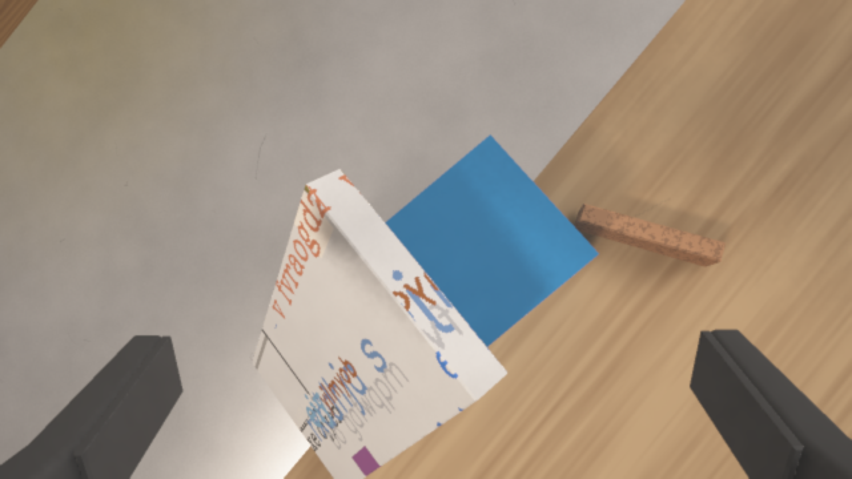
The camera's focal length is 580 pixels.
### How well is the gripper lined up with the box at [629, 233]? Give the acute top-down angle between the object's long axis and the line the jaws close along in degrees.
Approx. 19 deg.

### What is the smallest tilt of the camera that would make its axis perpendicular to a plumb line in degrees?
Approx. 78 deg.

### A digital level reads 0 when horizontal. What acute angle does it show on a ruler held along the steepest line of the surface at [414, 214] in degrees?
Approx. 0 deg.

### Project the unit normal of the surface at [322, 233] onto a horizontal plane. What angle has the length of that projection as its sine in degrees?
Approx. 54 deg.

